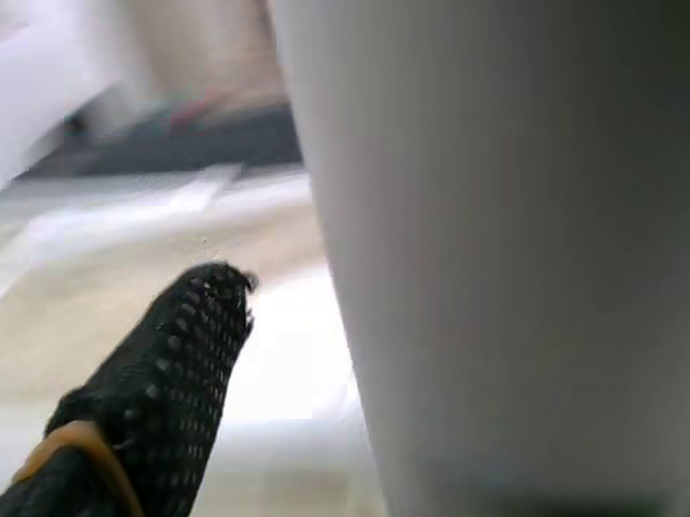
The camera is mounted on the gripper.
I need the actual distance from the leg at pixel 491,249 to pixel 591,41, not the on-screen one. 18 mm
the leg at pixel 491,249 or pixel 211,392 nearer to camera The leg at pixel 491,249
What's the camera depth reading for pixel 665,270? 40 mm
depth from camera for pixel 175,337 68 mm
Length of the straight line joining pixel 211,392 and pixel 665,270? 64 mm
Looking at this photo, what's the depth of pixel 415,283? 45 mm
